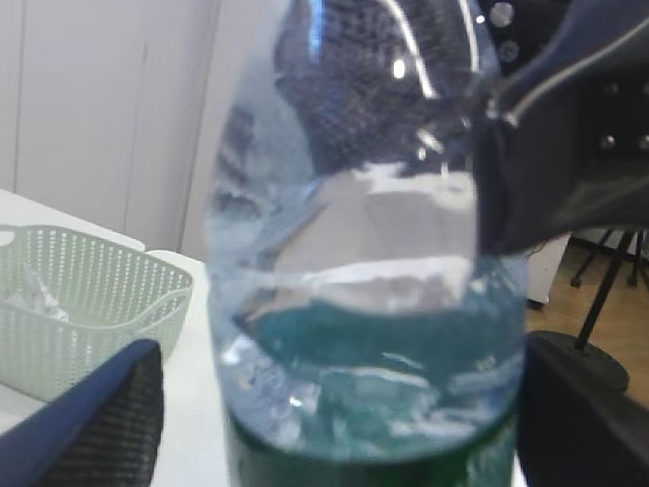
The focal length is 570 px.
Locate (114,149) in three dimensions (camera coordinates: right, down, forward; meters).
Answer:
(-0.564, -0.253, 1.544)

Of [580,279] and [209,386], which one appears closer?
[209,386]

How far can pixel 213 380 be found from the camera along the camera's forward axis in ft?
1.88

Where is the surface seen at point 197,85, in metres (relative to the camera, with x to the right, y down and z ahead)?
(-0.398, -0.495, 1.789)

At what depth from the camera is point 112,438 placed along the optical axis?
0.10 m

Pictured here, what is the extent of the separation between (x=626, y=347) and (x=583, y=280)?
0.74 m

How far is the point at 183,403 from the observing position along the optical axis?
0.53 meters

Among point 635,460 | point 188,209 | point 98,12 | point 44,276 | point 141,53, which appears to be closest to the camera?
point 635,460

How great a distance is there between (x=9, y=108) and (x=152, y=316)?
0.92 meters

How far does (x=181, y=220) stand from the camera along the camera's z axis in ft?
6.57

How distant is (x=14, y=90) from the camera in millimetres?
1192

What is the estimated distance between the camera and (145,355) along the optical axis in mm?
109

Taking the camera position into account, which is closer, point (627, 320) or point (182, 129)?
point (182, 129)

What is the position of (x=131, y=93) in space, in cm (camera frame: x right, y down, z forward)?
(-51.5, -39.9, 152.3)

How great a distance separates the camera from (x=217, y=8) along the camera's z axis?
1.68 m

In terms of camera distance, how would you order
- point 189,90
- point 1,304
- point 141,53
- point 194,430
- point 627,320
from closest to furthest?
point 1,304 → point 194,430 → point 141,53 → point 189,90 → point 627,320

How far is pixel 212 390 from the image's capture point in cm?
55.7

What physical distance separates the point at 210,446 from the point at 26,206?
0.56 meters

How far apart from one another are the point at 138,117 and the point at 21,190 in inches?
15.64

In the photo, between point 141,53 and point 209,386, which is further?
point 141,53

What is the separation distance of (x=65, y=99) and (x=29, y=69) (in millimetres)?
128

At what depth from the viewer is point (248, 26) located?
5.296 ft

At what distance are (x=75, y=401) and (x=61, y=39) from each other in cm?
135.9
